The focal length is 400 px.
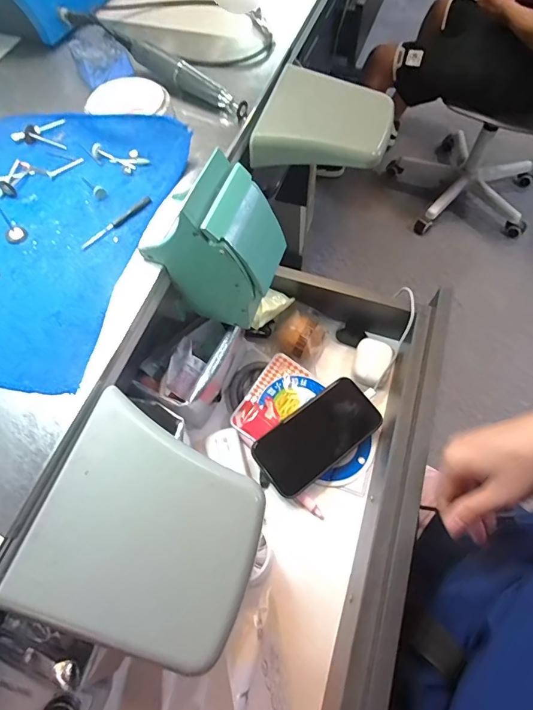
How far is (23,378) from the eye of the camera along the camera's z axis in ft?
1.021

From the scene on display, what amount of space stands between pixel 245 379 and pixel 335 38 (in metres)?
0.783

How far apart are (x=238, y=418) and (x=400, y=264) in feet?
3.971

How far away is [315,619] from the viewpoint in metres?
0.393

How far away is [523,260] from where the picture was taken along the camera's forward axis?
1.510m

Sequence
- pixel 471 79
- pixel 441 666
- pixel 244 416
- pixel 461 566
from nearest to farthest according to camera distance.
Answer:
1. pixel 441 666
2. pixel 461 566
3. pixel 244 416
4. pixel 471 79

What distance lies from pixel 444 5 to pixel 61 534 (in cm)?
192.5

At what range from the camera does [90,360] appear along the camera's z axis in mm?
319

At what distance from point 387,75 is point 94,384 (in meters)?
1.434

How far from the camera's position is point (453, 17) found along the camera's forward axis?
52.68 inches

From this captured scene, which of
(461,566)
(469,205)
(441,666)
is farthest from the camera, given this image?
(469,205)

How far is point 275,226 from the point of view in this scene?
0.363 metres

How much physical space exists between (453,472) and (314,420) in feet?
0.527

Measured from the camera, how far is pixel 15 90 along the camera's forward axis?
1.710 ft

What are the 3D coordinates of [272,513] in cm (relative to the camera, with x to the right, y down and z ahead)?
(0.7, 17.3, 43.5)

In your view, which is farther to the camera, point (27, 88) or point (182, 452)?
point (27, 88)

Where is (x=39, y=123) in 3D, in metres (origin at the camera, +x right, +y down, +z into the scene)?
(-0.257, -0.263, 0.453)

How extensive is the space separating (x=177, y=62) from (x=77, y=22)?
20.3cm

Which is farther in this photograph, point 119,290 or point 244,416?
point 244,416

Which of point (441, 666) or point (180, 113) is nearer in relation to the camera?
point (441, 666)

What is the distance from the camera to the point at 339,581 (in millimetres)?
408

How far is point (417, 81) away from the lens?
4.153 feet

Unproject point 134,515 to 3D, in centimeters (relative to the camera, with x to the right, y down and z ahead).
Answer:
(-9.3, 11.4, 28.2)
